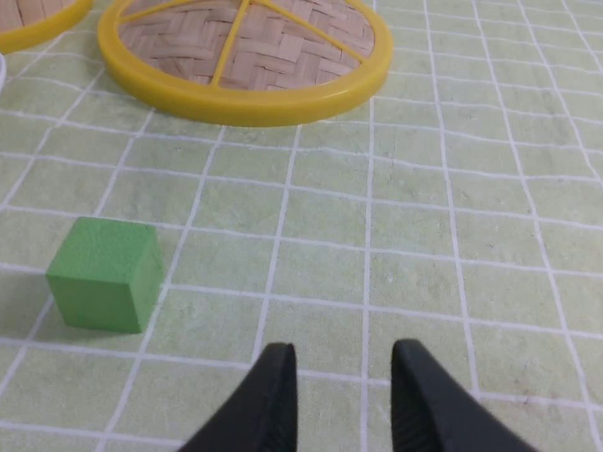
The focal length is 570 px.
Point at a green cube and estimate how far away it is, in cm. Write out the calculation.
Pixel: (107, 274)
Edges: (48, 267), (162, 282)
Span in the image = √((162 − 48)² + (282 − 267)²) = 115 px
Physical span ≈ 5.0 cm
Depth = focal length × physical span / span in the image = 570 × 5.0 / 115 = 24.8 cm
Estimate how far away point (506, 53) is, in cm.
47.5
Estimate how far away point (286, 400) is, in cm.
9.6
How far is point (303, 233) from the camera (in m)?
0.304
